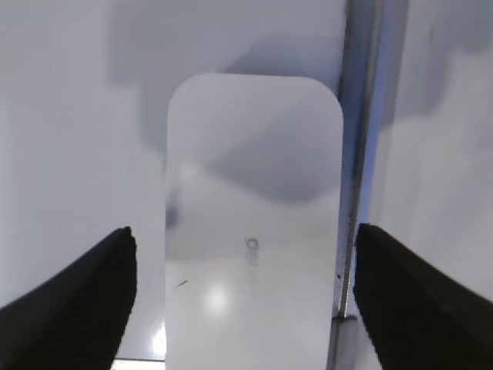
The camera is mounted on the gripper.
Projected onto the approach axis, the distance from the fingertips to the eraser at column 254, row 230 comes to 16 mm.
